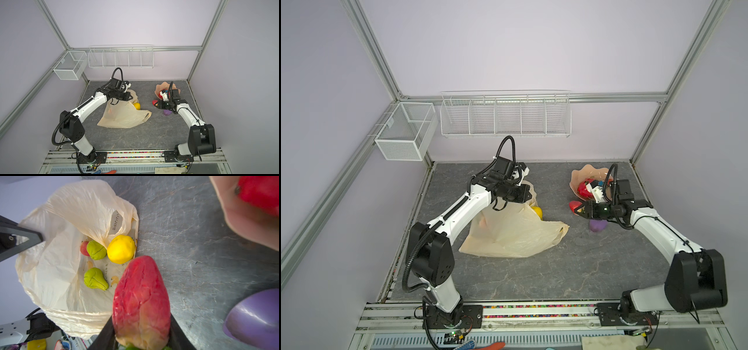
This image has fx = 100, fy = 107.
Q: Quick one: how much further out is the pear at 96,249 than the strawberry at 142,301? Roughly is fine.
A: 0.26 metres
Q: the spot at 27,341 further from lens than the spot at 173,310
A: yes
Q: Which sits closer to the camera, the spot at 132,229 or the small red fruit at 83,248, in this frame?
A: the spot at 132,229
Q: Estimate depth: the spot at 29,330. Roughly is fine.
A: 0.34 metres
